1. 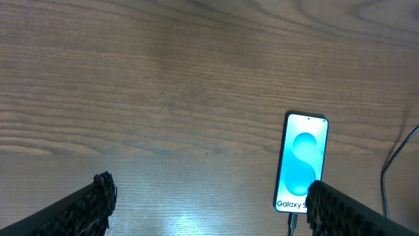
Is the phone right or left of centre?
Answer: right
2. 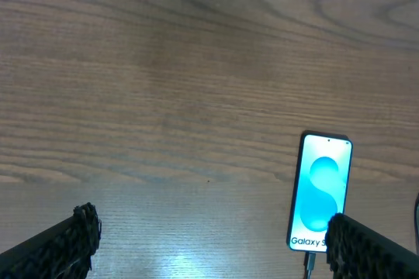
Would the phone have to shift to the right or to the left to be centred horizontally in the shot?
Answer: left
